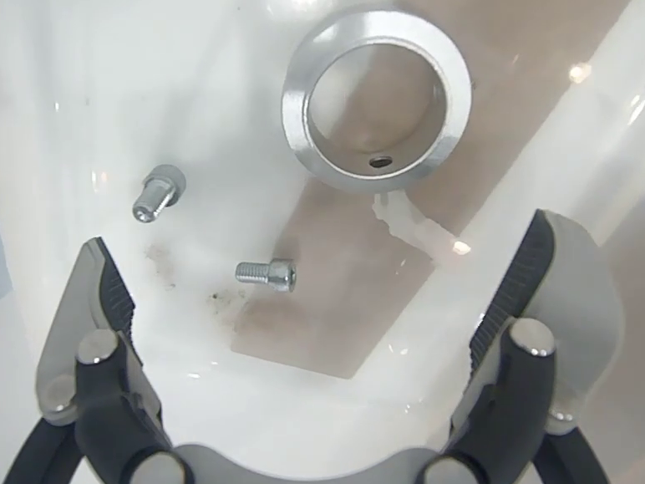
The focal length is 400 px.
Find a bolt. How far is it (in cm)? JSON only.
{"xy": [276, 272], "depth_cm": 14.8}
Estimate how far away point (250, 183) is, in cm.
13.5
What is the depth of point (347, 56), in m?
0.111
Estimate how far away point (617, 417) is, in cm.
13.1
